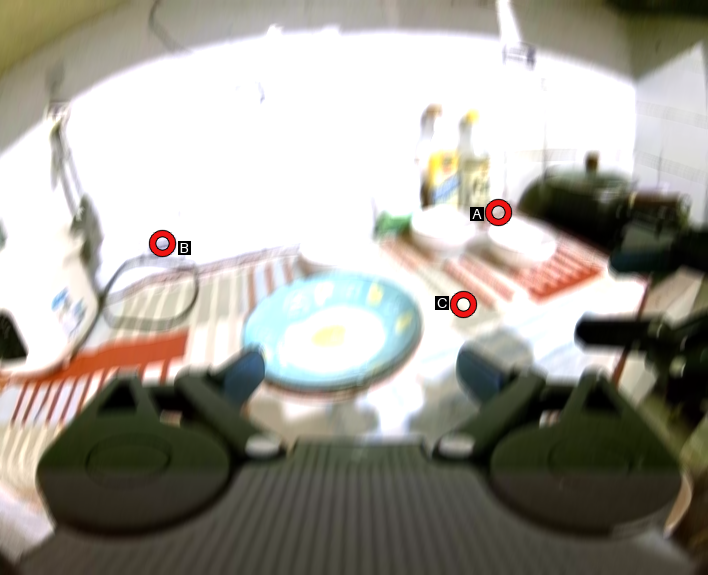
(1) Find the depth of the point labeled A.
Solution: ~29.8 inches
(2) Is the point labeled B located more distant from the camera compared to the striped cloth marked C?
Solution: Yes
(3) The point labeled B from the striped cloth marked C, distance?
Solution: ~22.4 inches
